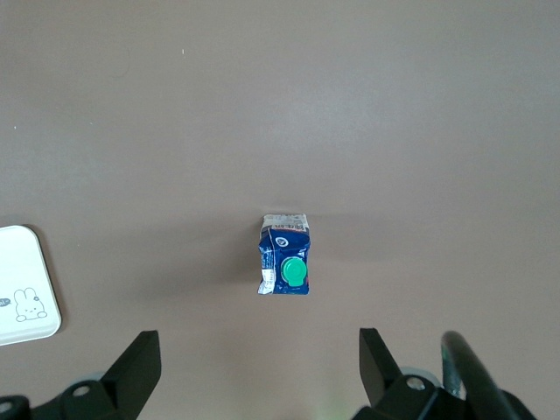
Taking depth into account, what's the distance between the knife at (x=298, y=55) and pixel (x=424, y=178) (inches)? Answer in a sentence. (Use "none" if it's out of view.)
none
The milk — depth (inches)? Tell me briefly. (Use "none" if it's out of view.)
Around 16.6 inches.
